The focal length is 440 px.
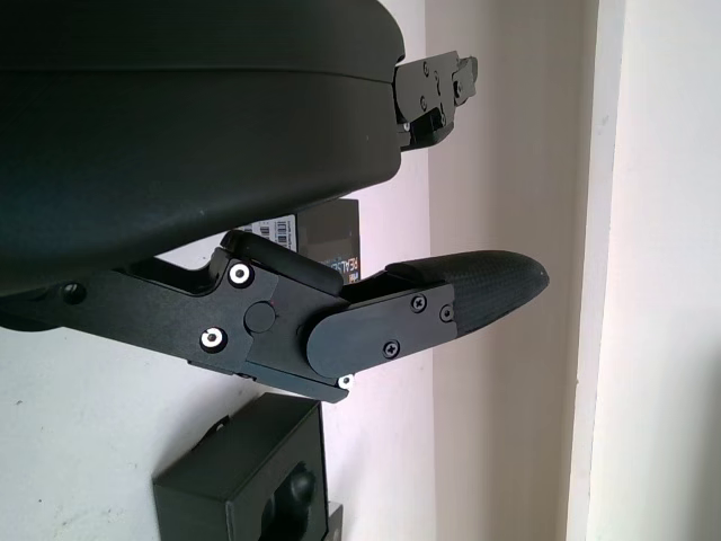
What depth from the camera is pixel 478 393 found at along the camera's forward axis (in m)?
0.373

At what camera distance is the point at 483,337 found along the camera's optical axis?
36.0 centimetres

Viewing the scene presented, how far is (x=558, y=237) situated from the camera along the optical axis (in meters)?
0.320

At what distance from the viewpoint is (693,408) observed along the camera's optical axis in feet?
1.150

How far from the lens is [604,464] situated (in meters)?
0.376

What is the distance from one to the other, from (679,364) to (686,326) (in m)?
0.033

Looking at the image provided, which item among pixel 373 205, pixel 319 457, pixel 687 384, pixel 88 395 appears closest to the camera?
pixel 88 395

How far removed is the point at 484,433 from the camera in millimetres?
379

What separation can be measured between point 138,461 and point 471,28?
0.332 meters

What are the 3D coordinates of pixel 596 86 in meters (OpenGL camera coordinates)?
(0.152, 0.116, -0.282)

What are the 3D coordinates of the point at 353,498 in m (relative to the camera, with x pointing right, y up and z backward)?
(-0.004, -0.131, -0.247)

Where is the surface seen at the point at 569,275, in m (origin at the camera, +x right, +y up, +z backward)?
(0.153, -0.007, -0.320)

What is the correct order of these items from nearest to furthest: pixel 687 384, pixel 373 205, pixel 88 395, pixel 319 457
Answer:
1. pixel 88 395
2. pixel 319 457
3. pixel 373 205
4. pixel 687 384

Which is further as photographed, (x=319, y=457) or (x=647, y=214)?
(x=647, y=214)

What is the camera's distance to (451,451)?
396 mm

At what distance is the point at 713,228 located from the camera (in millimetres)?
314

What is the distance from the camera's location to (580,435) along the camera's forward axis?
0.340 metres

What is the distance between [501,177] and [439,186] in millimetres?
47

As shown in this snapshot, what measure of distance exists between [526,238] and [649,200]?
0.300 ft

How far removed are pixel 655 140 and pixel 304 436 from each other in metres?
0.316

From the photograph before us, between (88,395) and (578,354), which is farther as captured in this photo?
(578,354)

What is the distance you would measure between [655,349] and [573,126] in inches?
7.53
